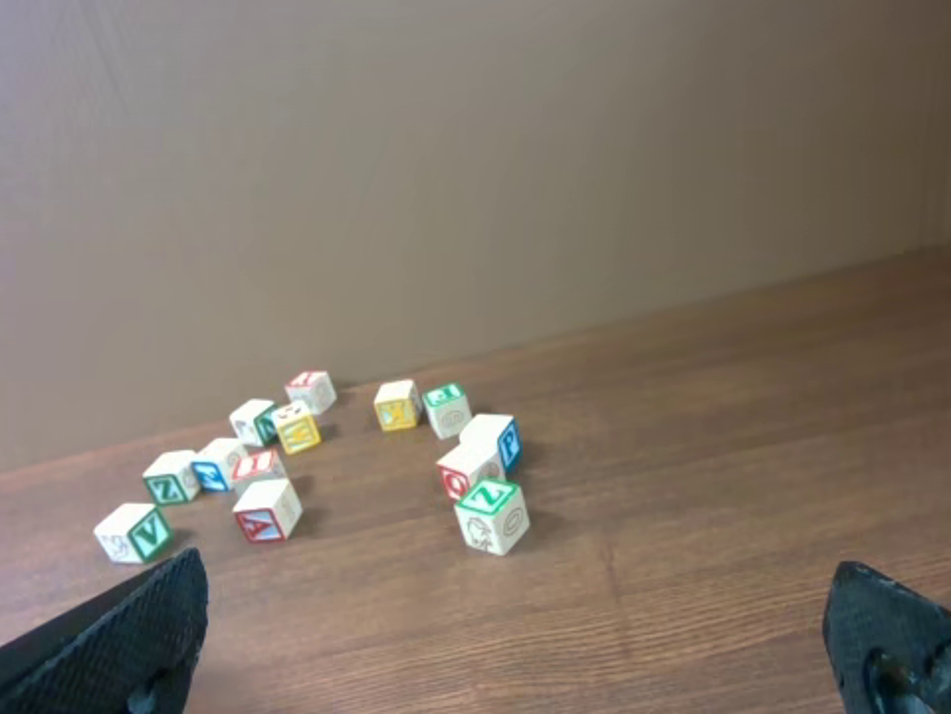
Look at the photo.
- fingertip advance needed to reach the pale cube near (494, 522): 22.6cm
- the pale cube near (494, 522) lateral position vs fingertips: Left 1.4cm
